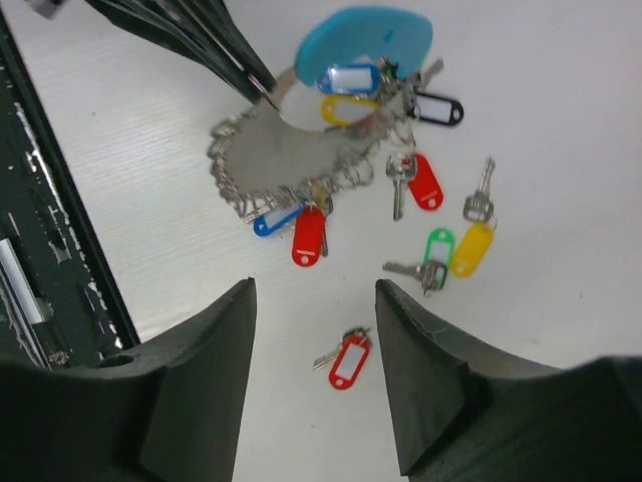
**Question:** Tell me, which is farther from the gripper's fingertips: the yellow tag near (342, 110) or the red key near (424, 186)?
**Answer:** red key

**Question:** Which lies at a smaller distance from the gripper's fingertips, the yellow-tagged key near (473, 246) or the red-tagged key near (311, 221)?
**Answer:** red-tagged key

